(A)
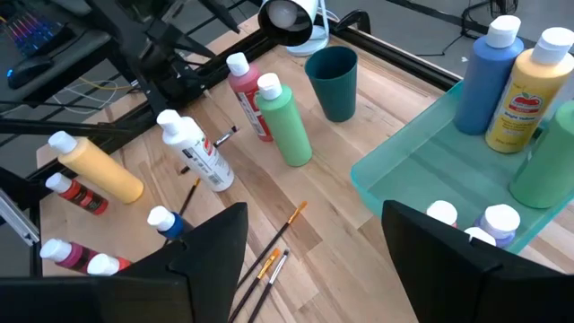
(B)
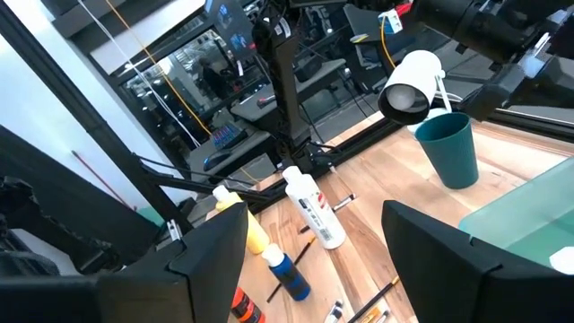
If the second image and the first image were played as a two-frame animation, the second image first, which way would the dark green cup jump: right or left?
left
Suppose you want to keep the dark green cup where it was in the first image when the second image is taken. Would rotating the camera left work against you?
yes
